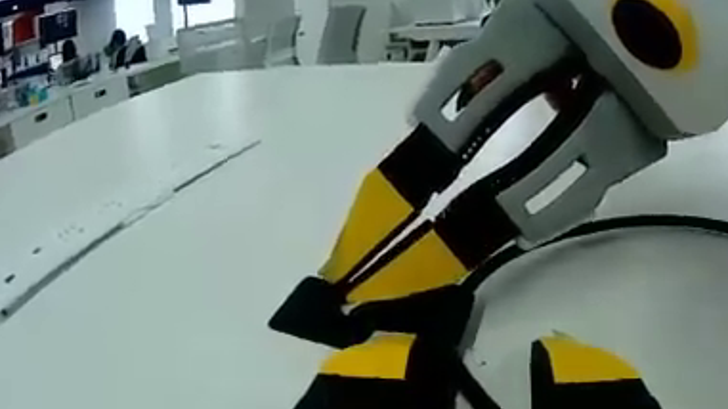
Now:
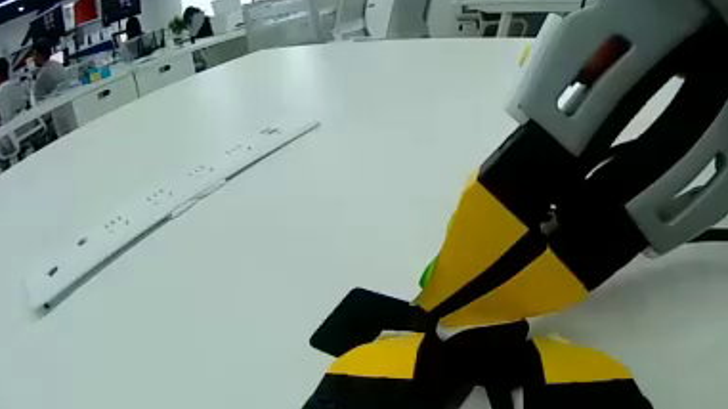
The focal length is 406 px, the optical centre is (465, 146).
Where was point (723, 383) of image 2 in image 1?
[646, 337]
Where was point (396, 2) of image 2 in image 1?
[326, 31]
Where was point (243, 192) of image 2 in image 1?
[191, 202]
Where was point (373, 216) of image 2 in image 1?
[316, 218]
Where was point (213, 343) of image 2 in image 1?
[174, 332]
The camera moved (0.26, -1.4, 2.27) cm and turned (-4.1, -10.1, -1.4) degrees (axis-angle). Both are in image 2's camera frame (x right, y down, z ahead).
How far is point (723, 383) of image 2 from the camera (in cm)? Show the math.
Match in image 1: (646, 337)
Lens distortion: too large to triangulate
Depth ≈ 9.7 cm
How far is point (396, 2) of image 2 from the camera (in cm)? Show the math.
Match in image 1: (326, 31)
Lens distortion: too large to triangulate
Depth ≈ 236.0 cm
